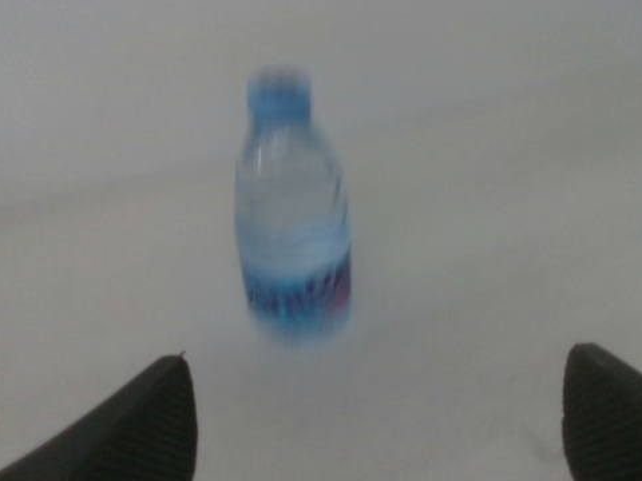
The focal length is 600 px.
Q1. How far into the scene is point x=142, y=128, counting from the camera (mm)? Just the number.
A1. 512

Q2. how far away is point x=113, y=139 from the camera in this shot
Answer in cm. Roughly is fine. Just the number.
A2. 51

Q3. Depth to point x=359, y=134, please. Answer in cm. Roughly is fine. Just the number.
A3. 62

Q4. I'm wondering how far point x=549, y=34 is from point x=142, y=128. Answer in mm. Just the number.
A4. 453

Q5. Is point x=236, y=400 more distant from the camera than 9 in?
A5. Yes

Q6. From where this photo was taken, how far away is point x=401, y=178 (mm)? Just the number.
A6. 570

